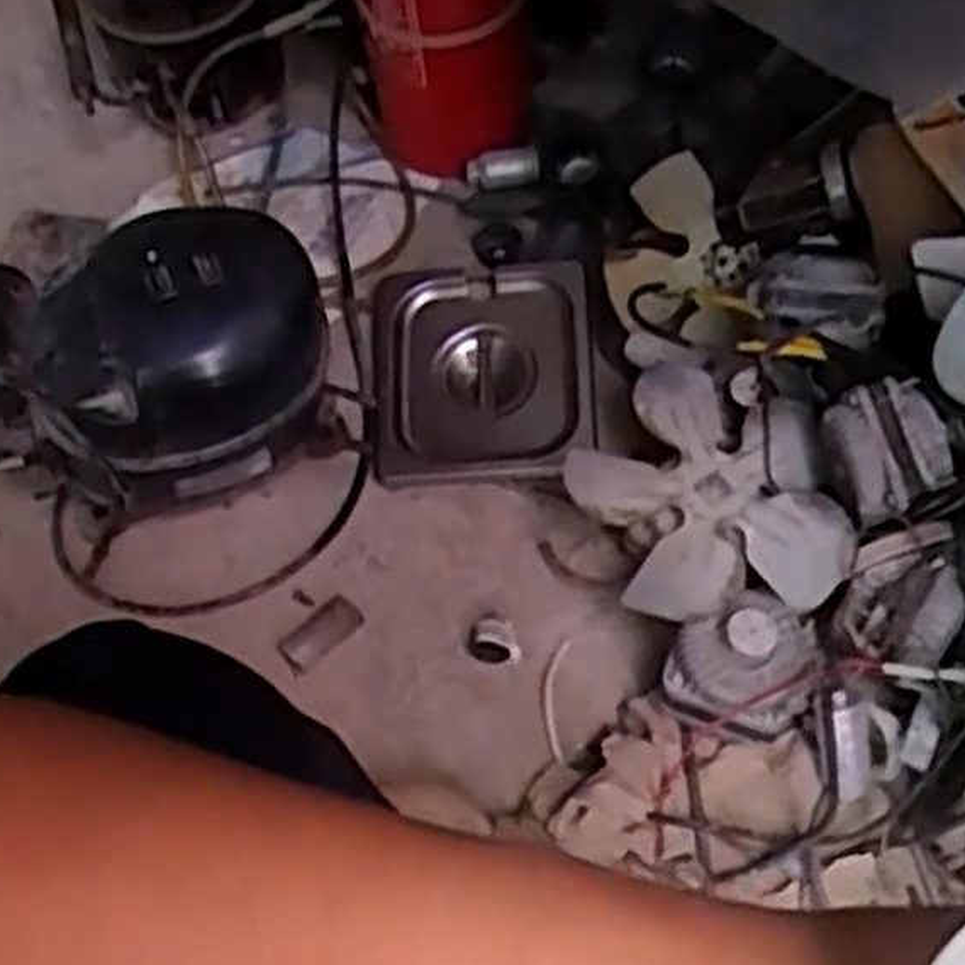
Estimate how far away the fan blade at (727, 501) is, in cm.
82.1
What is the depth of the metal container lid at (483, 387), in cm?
94.0
